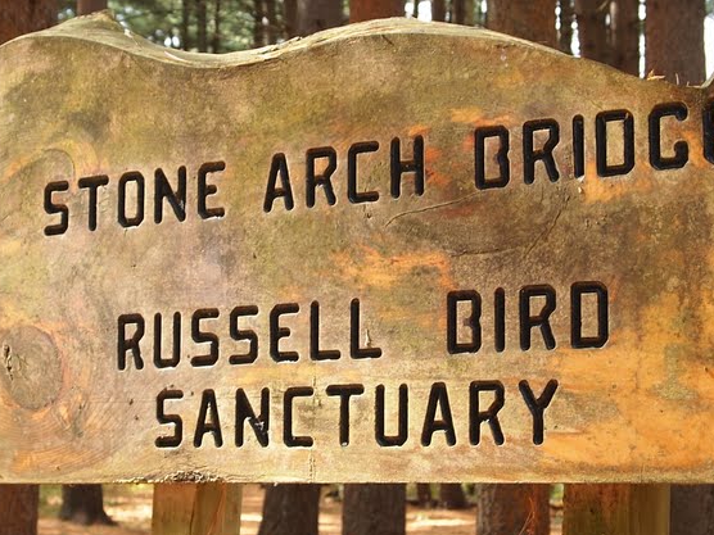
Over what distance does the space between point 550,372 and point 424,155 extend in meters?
0.52

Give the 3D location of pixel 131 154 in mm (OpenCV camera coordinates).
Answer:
(-527, -264, 2923)

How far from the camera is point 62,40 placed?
9.99 ft

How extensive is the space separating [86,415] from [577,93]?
1.32 metres

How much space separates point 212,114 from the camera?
2841 mm

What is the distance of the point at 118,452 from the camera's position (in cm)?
284

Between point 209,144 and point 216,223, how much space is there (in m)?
0.18

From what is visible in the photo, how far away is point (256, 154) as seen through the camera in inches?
109

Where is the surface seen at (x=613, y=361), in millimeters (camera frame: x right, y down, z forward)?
(483, 177, 2387)

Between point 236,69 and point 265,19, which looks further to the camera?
point 265,19

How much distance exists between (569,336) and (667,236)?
0.86 feet

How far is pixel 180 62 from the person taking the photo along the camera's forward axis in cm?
290

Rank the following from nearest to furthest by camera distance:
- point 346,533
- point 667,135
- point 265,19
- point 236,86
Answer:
1. point 667,135
2. point 236,86
3. point 346,533
4. point 265,19

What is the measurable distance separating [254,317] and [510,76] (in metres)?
0.75

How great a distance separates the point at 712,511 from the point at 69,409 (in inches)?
259

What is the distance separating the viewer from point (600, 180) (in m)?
2.43

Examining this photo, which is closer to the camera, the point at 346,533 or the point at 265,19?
the point at 346,533

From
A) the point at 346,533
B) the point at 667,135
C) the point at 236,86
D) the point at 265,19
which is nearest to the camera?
the point at 667,135

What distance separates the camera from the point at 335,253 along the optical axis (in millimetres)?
2654

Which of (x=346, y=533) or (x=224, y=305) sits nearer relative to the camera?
(x=224, y=305)

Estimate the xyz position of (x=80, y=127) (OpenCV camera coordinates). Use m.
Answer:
(-0.66, -0.34, 3.00)

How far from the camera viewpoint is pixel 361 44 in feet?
8.82

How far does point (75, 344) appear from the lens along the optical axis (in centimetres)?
292
